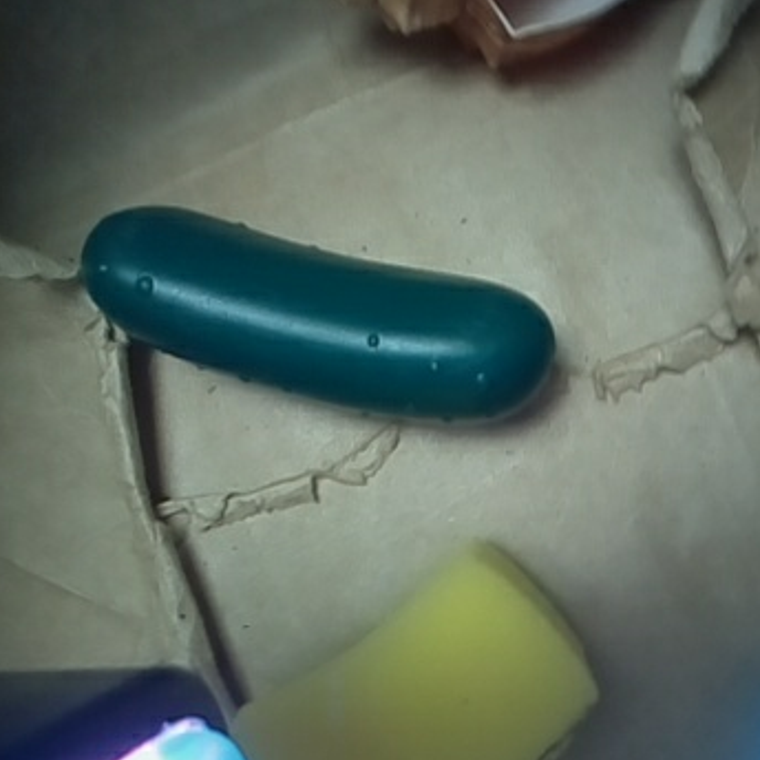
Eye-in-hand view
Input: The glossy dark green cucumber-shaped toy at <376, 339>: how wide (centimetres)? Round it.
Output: 2 cm.
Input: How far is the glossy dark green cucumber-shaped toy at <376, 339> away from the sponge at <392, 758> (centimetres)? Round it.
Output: 6 cm.
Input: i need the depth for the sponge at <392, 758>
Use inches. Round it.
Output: 4 in.
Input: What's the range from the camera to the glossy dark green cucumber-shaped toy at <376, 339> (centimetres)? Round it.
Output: 10 cm.
